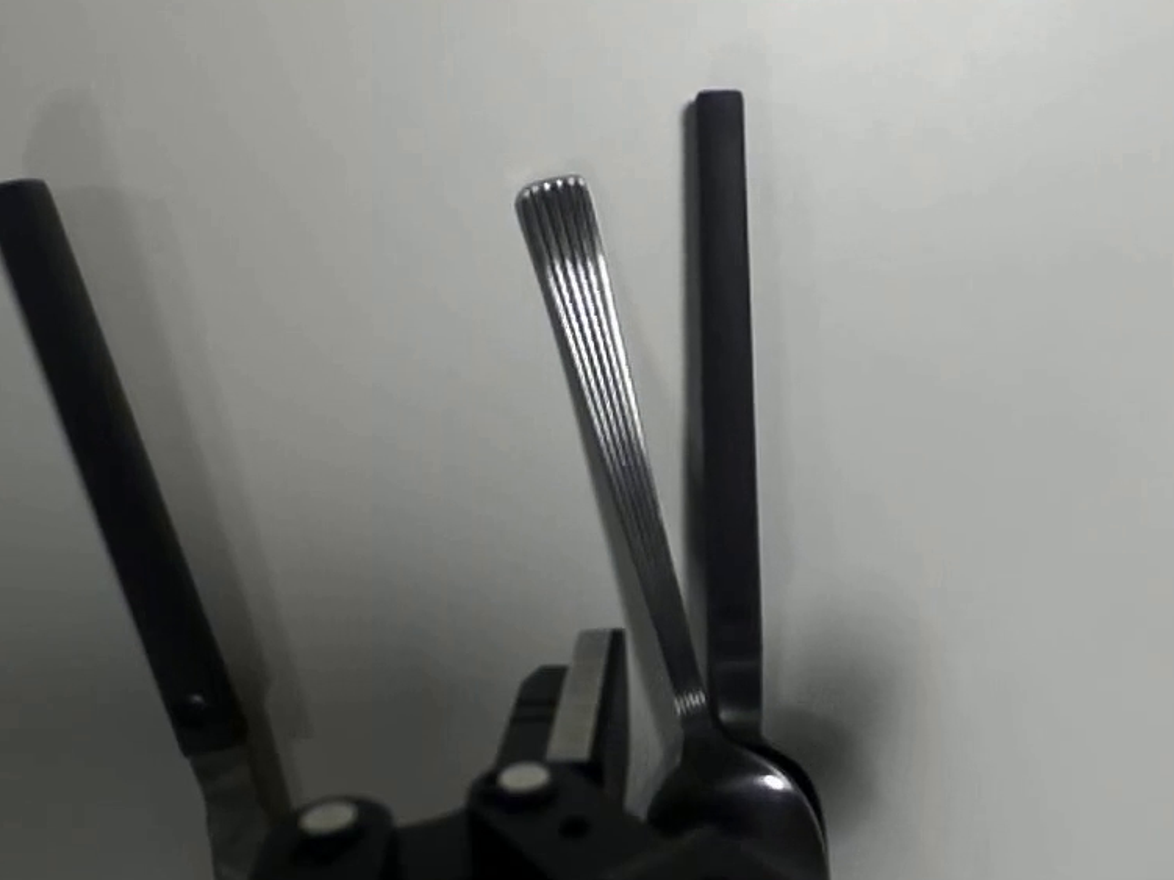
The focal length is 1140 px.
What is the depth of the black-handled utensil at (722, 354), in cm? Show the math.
True size ~ 13.7 cm
Opposite edges: (694, 103), (767, 757)
Size in the image = sqrt((767 - 694)**2 + (757 - 103)**2) = 658 px
Distance = focal length * true size / size in the image = 1140 * 13.7 / 658 = 23.7 cm
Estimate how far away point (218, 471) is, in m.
0.227
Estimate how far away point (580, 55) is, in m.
0.215
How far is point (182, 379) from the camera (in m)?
0.221
